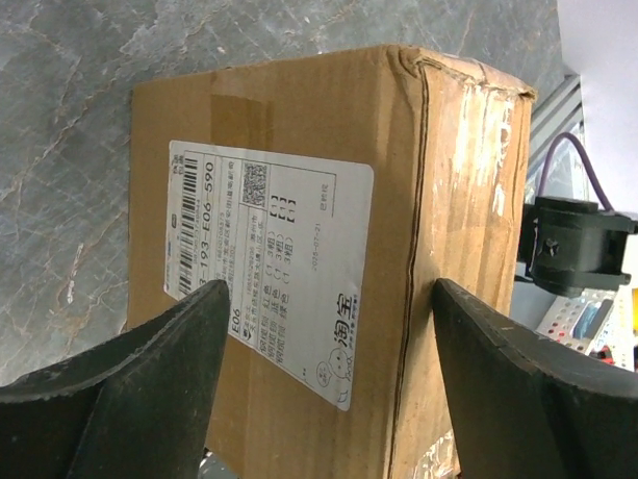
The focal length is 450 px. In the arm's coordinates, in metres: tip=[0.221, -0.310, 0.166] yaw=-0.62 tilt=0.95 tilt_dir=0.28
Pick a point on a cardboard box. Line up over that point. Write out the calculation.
Cardboard box: pixel (386, 195)
Going straight down, the gripper lands at: (328, 286)
Error right in the image: about 0.001 m
Error up in the image: about 0.033 m
Image right, in the arm's axes = (cos(yaw), sin(yaw)) = (cos(-0.62), sin(-0.62)) = (0.814, -0.581)
Image up, in the arm's axes = (-sin(yaw), cos(yaw)) = (0.581, 0.814)
Move = error right * image right + error up * image up = 0.001 * (0.814, -0.581) + 0.033 * (0.581, 0.814) = (0.020, 0.026) m
Goal = tip + move = (0.221, -0.310) + (0.020, 0.026) = (0.241, -0.284) m
Distance to move = sqrt(0.020^2 + 0.026^2) = 0.033 m
Lined up to begin with (within 0.02 m)? 0.033 >= 0.02, so no
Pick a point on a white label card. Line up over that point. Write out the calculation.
White label card: pixel (266, 208)
Going straight down, the gripper lands at: (328, 286)
Error right in the image: about -0.006 m
Error up in the image: about 0.024 m
Image right, in the arm's axes = (cos(yaw), sin(yaw)) = (cos(-0.62), sin(-0.62)) = (0.814, -0.581)
Image up, in the arm's axes = (-sin(yaw), cos(yaw)) = (0.581, 0.814)
Move = error right * image right + error up * image up = -0.006 * (0.814, -0.581) + 0.024 * (0.581, 0.814) = (0.009, 0.023) m
Goal = tip + move = (0.221, -0.310) + (0.009, 0.023) = (0.230, -0.287) m
Distance to move = sqrt(0.009^2 + 0.023^2) = 0.025 m
Lined up to begin with (within 0.02 m)? 0.025 >= 0.02, so no
